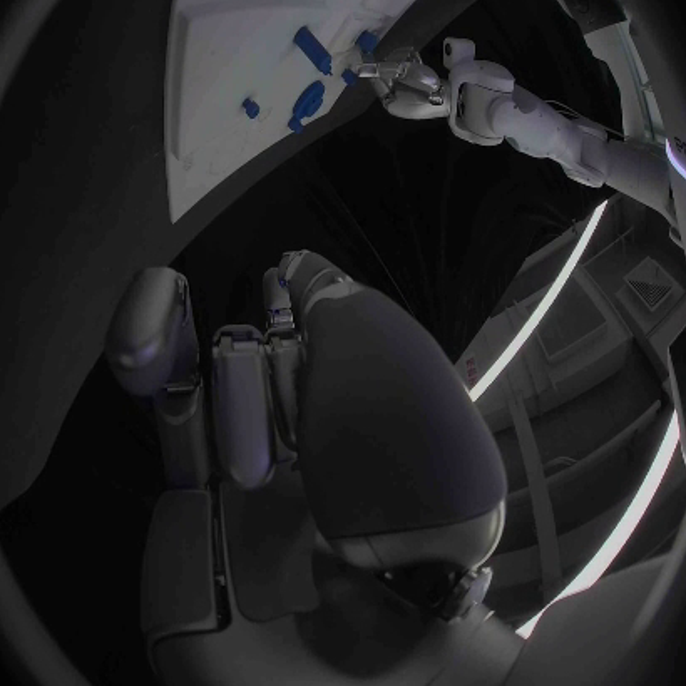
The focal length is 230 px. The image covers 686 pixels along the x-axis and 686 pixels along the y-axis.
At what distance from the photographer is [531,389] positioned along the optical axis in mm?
1699

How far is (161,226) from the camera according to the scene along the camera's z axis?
20.9 centimetres

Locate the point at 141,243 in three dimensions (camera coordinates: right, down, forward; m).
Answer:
(-0.237, -0.089, 0.190)

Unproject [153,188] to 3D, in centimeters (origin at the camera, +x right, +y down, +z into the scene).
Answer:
(-18.4, -11.7, 15.0)

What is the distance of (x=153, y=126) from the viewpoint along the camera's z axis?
100 millimetres

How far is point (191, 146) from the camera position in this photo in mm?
136

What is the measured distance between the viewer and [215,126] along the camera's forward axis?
14.2 centimetres

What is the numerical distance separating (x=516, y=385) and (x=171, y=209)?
8.171ft

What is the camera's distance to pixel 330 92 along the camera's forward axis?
0.31m

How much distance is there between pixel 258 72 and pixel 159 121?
0.09m

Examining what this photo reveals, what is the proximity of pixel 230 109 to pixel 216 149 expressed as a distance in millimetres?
59

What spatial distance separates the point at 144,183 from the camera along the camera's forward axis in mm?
134

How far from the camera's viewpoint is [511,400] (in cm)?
176.8

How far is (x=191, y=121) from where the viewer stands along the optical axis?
0.372 ft

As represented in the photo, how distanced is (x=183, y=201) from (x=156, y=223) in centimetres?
3.9

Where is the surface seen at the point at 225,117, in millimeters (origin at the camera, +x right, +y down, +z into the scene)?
(-105, -160, 145)
